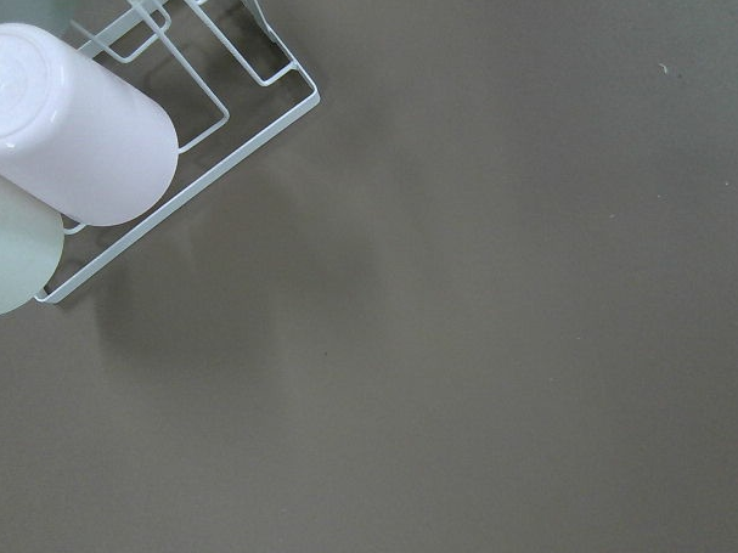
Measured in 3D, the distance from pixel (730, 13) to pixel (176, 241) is 394 mm.
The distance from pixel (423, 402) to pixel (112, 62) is 314 mm.
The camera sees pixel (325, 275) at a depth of 365 mm.
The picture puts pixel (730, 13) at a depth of 369 mm.
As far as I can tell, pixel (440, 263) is 362 mm from the camera.
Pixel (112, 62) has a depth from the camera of 391 mm.
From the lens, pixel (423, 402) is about 352 mm away.
